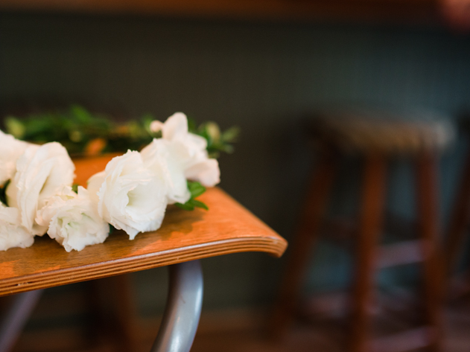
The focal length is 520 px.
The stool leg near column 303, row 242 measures 4.5 centimeters across.
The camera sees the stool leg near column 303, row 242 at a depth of 114.5 centimeters.
